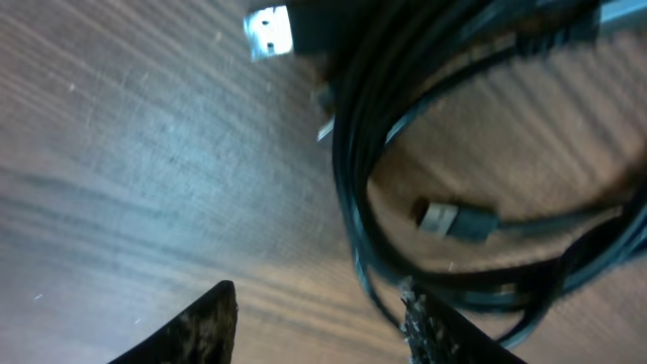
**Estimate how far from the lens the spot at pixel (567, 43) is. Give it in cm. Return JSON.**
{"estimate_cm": 10.0}

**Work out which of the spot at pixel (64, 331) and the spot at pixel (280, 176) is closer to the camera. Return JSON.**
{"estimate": "spot at pixel (280, 176)"}

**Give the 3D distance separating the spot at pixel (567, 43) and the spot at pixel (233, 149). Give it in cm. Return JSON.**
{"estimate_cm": 11.5}

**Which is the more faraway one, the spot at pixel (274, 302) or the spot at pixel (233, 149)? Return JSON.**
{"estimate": "spot at pixel (274, 302)"}

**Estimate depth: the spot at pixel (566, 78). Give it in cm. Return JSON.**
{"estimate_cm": 10.7}

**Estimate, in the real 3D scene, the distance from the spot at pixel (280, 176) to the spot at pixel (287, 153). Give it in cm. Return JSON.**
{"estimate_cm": 1.0}

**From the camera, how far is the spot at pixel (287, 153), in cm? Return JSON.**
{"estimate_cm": 12.2}

